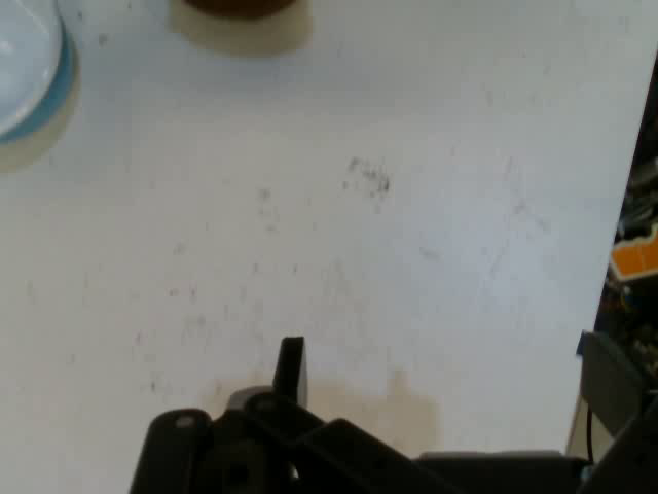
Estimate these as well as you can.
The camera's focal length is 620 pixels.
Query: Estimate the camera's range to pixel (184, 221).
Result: 47.5 cm.
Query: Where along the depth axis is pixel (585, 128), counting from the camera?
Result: 45.3 cm.
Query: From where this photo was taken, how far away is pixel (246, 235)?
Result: 47.0 cm.
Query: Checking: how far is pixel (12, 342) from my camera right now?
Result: 47.9 cm.
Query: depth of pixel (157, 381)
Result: 46.6 cm.
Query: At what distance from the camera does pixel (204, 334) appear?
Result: 46.6 cm.
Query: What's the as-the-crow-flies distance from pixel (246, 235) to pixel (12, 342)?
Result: 19.7 cm.
